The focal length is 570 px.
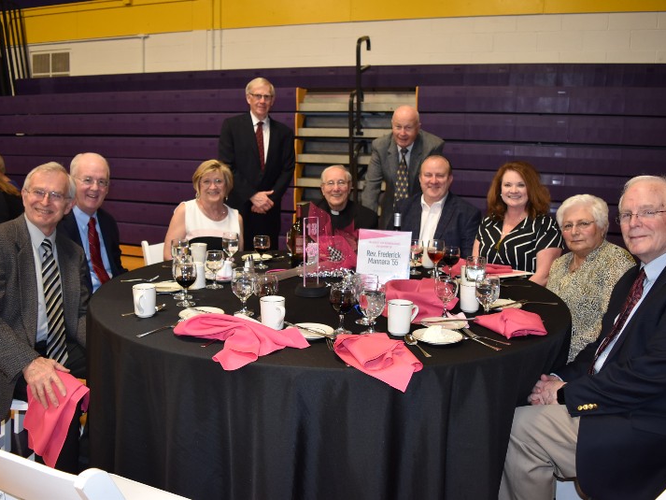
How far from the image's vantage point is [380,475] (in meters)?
1.57

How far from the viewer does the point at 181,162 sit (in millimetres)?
7546

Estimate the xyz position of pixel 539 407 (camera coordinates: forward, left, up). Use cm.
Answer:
(197, -71, -54)

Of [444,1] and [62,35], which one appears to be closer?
[444,1]

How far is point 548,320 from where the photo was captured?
2108 mm

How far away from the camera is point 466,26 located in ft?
23.1

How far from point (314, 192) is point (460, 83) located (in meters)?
2.15

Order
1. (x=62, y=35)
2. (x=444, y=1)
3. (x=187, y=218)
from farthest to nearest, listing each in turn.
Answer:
(x=62, y=35) → (x=444, y=1) → (x=187, y=218)

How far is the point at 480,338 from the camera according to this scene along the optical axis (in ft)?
5.99

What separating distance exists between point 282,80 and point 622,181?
4.13 m

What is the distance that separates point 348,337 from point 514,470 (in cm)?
84

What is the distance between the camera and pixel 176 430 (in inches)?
64.8

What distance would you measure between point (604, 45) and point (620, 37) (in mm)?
177

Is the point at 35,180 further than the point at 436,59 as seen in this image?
No

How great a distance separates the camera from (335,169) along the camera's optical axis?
152 inches

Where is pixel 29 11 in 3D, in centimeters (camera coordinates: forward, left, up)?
(965, 514, 404)

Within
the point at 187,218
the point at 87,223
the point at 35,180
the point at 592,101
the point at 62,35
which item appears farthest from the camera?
the point at 62,35

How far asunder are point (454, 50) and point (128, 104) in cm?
441

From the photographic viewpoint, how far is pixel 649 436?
1.74 meters

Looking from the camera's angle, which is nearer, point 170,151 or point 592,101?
point 592,101

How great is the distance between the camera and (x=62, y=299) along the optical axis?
2.38 metres

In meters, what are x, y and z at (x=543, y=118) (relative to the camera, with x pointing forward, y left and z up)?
(6.06, -2.21, 1.39)

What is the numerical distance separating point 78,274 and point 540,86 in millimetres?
5253
